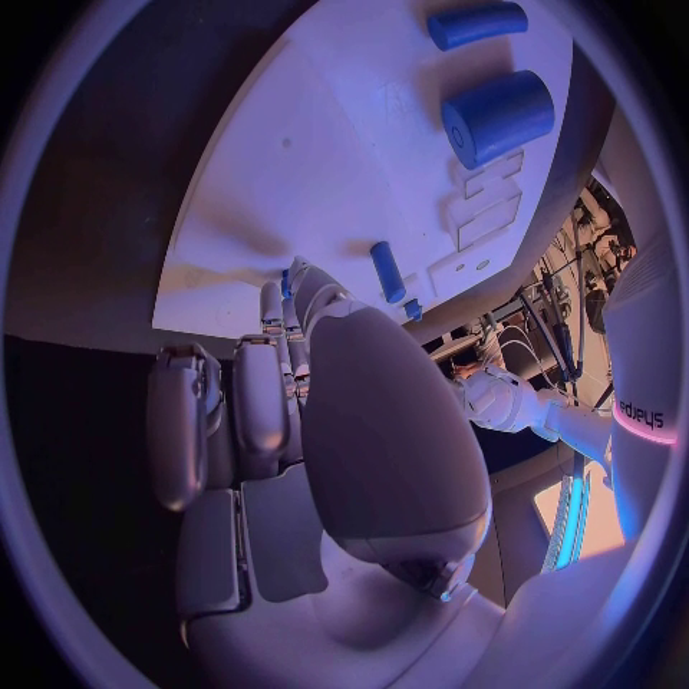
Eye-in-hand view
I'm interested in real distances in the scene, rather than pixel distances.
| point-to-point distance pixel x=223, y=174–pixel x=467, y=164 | 12.8cm |
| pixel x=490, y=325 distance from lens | 118.5cm |
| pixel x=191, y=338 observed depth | 19.3cm |
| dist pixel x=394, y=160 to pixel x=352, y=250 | 7.2cm |
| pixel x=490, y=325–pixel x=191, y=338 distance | 164.9cm |
